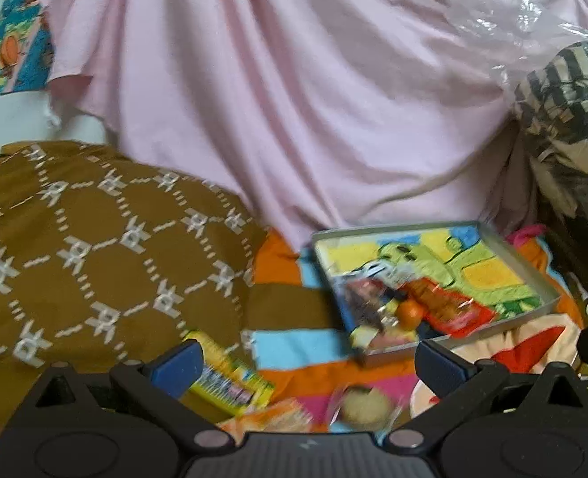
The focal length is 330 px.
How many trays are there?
There is one tray.
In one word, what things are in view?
Tray, fruit, packets, cloths, gripper
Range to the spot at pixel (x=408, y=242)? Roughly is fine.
The spot at pixel (x=408, y=242) lies at roughly 56 centimetres from the camera.
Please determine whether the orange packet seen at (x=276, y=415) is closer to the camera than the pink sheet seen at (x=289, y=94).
yes
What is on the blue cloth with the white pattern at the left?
That patterned cloth is brown, not blue.
